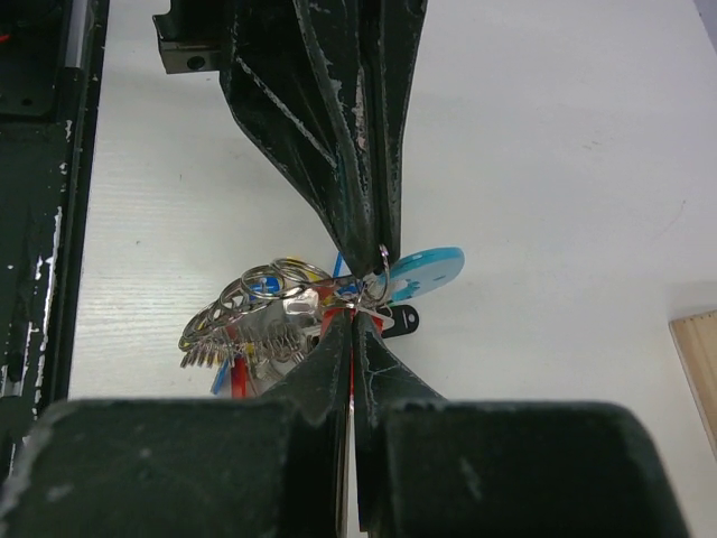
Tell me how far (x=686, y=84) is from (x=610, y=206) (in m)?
0.24

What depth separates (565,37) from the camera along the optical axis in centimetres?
49.1

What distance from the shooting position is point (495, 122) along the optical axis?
0.42 metres

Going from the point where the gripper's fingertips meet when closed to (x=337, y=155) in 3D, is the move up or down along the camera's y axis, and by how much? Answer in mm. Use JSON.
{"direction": "up", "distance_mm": 51}

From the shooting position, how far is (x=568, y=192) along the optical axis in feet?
1.36

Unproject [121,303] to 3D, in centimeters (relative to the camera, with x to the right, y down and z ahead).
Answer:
(-15.3, 2.1, 28.1)

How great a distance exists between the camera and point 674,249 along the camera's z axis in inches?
16.74

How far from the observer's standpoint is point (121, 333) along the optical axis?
275mm

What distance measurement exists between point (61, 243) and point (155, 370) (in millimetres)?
104

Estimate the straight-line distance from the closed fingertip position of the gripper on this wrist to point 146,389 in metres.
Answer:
0.18

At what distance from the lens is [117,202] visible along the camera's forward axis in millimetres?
301

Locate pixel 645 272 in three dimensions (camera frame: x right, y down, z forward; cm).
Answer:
(26.9, 0.2, 40.6)

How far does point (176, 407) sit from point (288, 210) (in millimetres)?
306

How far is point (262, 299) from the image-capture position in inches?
6.22

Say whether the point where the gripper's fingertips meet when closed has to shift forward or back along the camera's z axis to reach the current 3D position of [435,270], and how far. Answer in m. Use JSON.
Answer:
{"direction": "forward", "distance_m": 0.021}

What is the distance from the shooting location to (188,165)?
1.062 feet

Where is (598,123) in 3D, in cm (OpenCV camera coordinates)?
(25.4, -15.5, 45.7)

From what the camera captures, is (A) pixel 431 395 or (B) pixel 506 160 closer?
(A) pixel 431 395

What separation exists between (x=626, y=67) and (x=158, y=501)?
0.63 metres

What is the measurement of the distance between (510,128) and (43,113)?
1.268ft

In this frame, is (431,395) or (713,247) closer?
(431,395)

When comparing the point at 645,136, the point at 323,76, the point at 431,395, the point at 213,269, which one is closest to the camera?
the point at 431,395

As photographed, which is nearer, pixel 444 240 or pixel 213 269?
pixel 213 269

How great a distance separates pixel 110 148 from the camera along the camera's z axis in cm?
31.3

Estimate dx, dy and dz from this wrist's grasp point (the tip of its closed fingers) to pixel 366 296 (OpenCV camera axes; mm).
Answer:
(5, -8, 3)

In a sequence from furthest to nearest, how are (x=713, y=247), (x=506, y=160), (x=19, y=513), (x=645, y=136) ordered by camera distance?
(x=645, y=136)
(x=713, y=247)
(x=506, y=160)
(x=19, y=513)

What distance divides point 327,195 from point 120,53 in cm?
30.1
